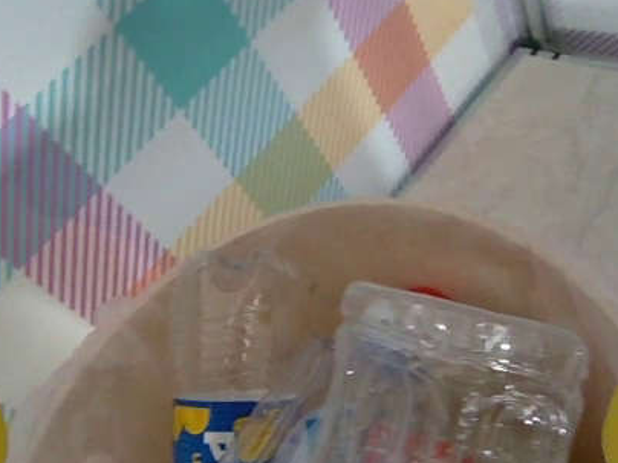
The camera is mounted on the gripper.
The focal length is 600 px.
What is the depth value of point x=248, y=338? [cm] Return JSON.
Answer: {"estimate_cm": 25.8}
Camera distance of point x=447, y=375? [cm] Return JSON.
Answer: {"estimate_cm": 21.9}
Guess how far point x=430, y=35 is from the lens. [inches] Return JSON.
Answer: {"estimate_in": 25.8}
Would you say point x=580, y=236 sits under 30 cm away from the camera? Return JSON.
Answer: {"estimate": false}
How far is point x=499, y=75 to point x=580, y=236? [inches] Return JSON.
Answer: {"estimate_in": 10.3}
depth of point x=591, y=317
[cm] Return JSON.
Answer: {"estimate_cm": 19.8}
